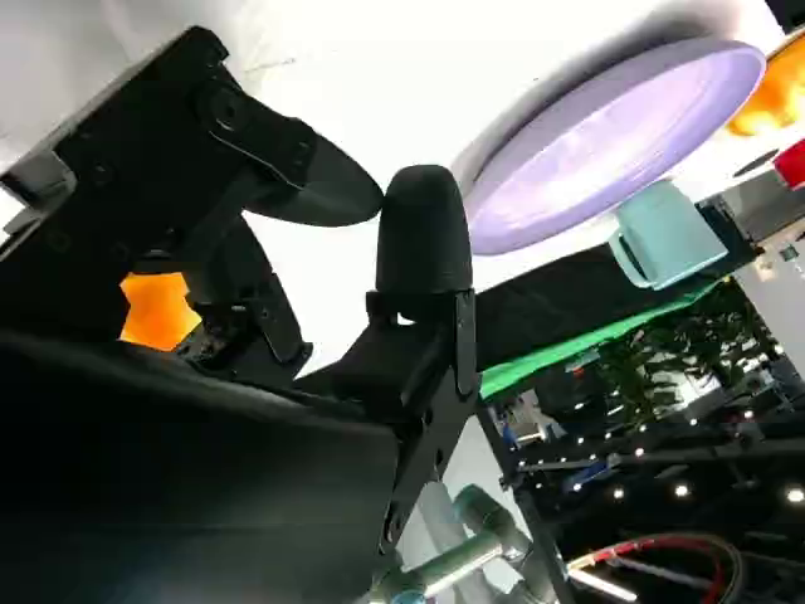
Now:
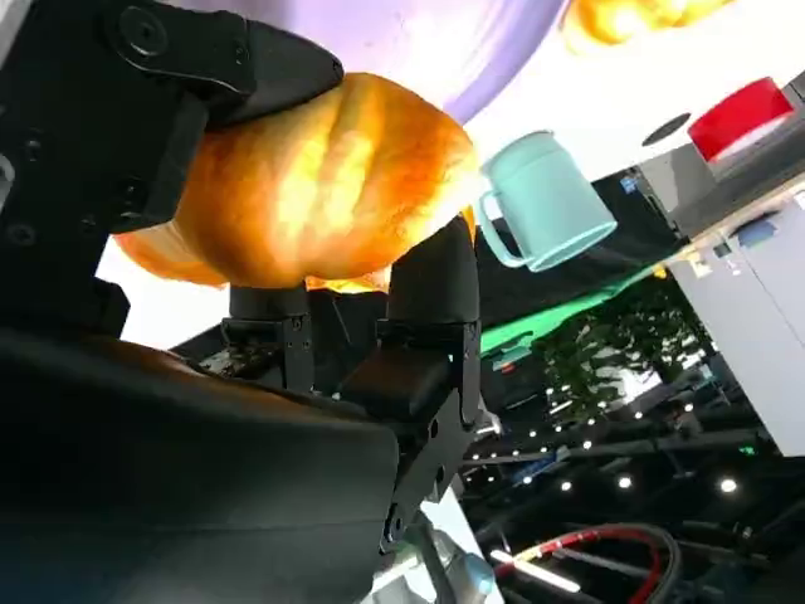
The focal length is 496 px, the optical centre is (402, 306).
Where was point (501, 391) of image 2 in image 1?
[561, 395]
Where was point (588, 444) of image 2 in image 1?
[640, 451]
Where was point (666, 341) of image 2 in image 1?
[724, 345]
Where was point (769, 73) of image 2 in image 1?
out of view
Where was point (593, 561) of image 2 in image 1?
[649, 571]
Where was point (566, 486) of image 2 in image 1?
[619, 493]
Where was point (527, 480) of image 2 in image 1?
[577, 487]
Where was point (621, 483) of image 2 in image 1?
[678, 491]
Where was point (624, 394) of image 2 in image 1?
[681, 399]
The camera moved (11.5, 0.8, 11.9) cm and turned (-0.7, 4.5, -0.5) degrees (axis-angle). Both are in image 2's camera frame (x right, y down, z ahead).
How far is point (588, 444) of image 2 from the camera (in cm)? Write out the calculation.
Same point in image 1: (640, 451)
Lens distortion: small
Corrected for the turn = (640, 451) rotated by (0.7, -4.5, 0.5) degrees = (592, 442)
Shift in x = 592 − 588 = 4 px, too small to triangulate
Depth ≈ 509.5 cm
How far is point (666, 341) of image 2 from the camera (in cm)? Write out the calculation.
Same point in image 1: (724, 345)
Lens distortion: small
Corrected for the turn = (724, 345) rotated by (0.7, -4.5, 0.5) degrees = (671, 340)
Shift in x = 671 − 666 = 5 px, too small to triangulate
Depth ≈ 407.9 cm
